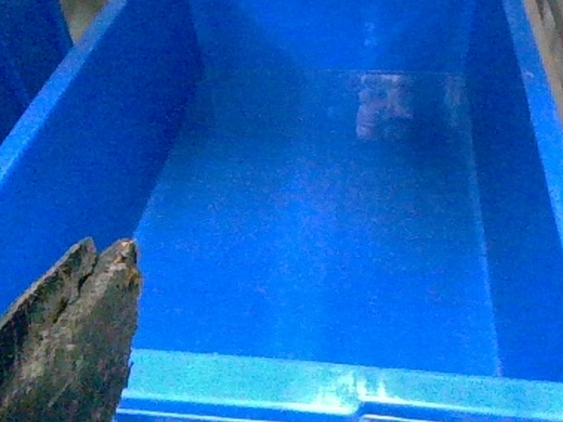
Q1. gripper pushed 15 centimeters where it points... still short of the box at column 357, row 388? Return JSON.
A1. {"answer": false}

